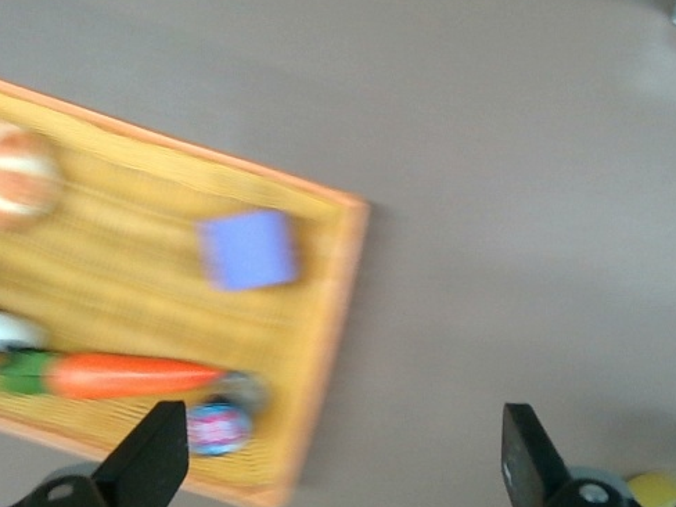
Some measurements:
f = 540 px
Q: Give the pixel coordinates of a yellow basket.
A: column 268, row 378
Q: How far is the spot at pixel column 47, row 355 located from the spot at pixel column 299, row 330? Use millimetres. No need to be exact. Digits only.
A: 233
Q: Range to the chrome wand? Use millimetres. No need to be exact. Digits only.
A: not visible
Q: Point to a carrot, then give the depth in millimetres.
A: column 125, row 374, 512 millimetres
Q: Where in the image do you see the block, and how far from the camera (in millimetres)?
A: column 247, row 250, 455 millimetres
